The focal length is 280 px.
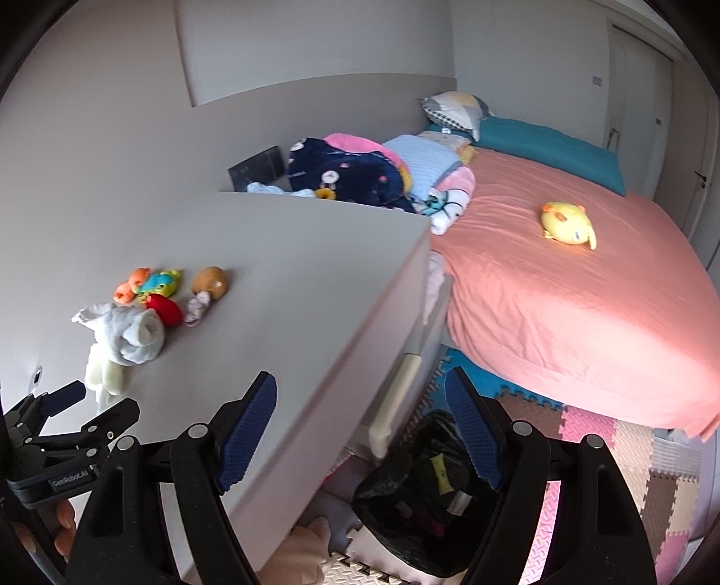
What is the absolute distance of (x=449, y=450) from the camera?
719 mm

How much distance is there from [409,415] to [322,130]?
3.096ft

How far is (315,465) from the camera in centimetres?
24.7

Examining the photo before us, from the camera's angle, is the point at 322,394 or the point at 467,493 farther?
the point at 467,493

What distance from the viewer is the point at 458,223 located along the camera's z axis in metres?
0.818

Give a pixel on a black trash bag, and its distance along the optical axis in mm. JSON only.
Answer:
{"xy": [428, 495], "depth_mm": 663}

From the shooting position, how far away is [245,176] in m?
0.591

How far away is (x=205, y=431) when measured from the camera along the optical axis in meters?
0.070

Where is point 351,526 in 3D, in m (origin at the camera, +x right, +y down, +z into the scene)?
(-0.027, 0.687, 0.648)

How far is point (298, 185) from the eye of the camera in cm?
63.4

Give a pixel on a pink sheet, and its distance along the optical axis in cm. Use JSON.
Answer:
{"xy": [563, 293], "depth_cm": 60.1}

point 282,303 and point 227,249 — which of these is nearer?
point 282,303

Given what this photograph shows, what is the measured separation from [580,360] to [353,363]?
784mm

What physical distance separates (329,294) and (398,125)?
4.297 feet

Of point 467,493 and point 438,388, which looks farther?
point 438,388

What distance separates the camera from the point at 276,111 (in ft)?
1.916

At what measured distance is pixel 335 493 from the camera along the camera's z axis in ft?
2.395

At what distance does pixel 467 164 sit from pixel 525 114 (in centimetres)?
161.7

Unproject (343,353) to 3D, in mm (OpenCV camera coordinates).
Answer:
(-14, 41, 223)

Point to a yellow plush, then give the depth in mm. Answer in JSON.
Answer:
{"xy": [567, 225], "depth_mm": 679}
